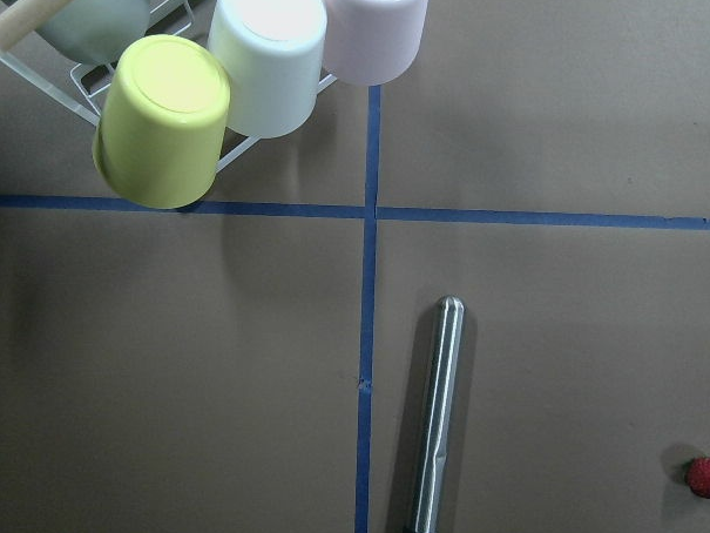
lens-to-point at [137, 363] distance: 421 millimetres.
the point at [498, 74]–the point at [181, 506] distance: 418 millimetres.
depth of the point at [186, 442]: 418 millimetres.
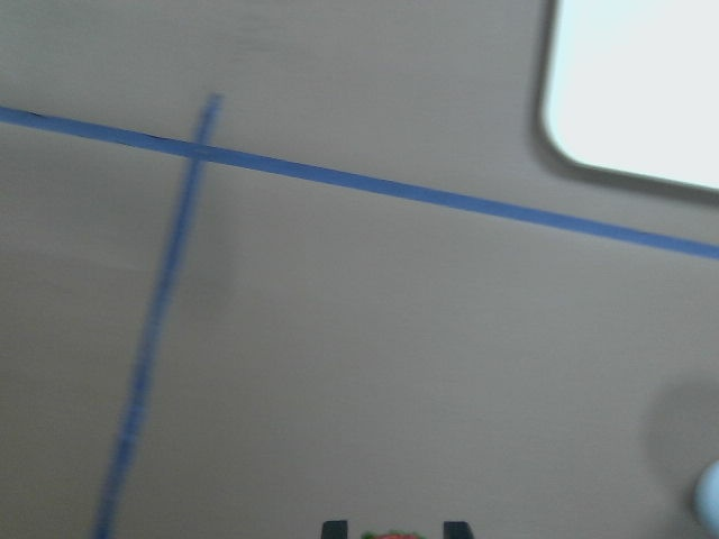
lens-to-point at [123, 419] distance: 315 millimetres.
the point at [124, 34]–the point at [252, 152] distance: 112 millimetres.
depth of the point at [252, 152]: 339 millimetres.
